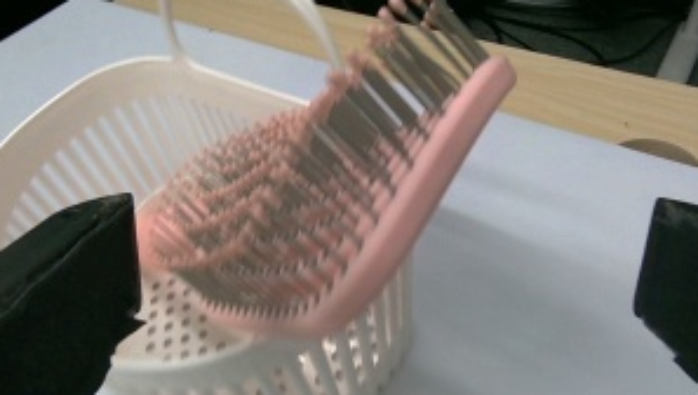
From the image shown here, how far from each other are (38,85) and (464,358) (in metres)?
0.39

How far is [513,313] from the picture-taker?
22.7 centimetres

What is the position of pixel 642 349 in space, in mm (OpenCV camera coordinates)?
(118, 61, 210)

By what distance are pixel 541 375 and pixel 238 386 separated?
5.05 inches

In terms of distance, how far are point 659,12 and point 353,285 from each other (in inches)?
68.67

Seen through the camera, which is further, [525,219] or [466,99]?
[525,219]

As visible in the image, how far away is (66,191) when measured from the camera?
21.9 centimetres

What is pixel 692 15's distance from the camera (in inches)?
53.47

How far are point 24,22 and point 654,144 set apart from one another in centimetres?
103.5

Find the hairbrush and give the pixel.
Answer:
(365,196)

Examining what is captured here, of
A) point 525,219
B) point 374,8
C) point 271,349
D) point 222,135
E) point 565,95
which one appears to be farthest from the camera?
point 374,8

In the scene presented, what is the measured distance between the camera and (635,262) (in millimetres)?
235

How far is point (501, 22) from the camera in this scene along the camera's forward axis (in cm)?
153.4

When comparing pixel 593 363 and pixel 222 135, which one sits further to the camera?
pixel 222 135

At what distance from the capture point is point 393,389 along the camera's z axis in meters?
0.21

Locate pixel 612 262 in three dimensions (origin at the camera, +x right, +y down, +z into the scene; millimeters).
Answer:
(120, 29, 236)

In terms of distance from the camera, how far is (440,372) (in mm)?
215

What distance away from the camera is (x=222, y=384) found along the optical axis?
0.14 m
